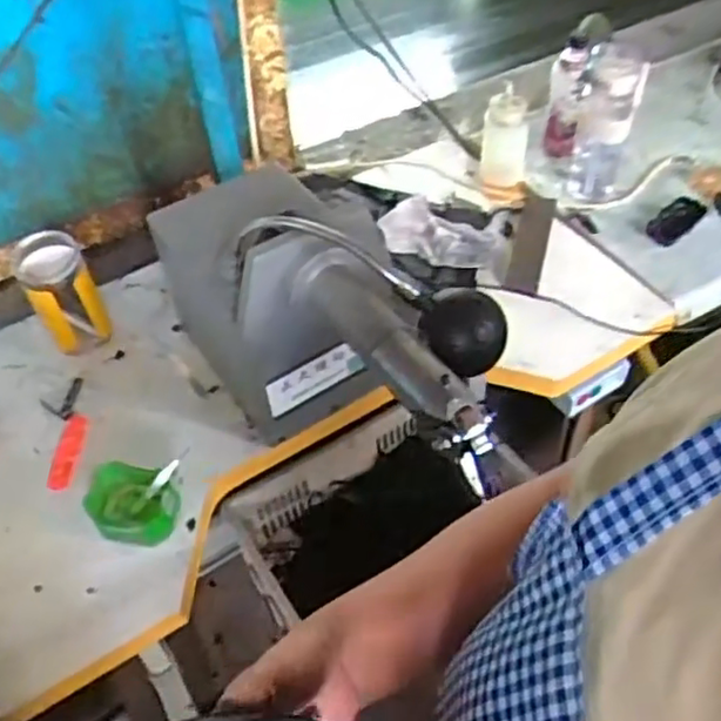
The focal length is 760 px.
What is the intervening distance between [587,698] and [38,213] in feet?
4.25

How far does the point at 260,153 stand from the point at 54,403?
581mm

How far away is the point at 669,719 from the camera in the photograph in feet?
0.83

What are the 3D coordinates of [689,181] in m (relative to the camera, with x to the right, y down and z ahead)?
(0.551, -0.299, 1.277)

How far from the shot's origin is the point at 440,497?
1.71 meters

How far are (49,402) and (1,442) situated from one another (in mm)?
81

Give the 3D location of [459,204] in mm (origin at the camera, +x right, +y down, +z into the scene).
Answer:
(165, -259, 1270)

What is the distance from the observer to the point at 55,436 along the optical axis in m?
1.03

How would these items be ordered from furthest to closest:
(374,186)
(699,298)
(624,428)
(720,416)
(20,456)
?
(374,186)
(699,298)
(20,456)
(624,428)
(720,416)

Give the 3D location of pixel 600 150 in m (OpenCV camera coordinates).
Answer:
(0.379, -0.331, 1.206)

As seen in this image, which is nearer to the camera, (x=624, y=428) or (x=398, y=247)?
(x=624, y=428)

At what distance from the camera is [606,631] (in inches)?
11.64

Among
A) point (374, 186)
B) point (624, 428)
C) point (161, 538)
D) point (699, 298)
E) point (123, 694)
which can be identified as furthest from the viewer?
point (123, 694)

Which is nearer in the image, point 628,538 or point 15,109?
point 628,538

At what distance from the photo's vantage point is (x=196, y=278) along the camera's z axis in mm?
1078

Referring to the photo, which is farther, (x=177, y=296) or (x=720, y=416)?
(x=177, y=296)

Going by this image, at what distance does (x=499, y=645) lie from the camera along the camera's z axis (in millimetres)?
357

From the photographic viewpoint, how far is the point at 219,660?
5.592ft

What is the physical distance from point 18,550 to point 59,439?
0.16 meters

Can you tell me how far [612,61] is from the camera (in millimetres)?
1080

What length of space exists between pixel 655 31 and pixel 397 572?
4.748ft

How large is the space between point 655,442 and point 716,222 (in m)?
1.00

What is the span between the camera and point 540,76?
5.166ft
